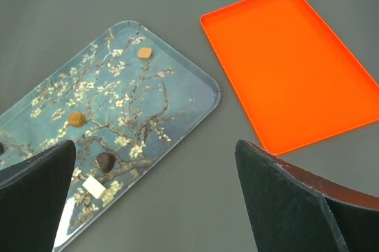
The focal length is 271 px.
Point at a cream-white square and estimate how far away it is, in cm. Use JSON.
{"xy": [94, 186], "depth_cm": 43.5}
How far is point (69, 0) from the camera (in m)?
0.712
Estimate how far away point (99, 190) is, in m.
0.431
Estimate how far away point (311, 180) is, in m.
0.089
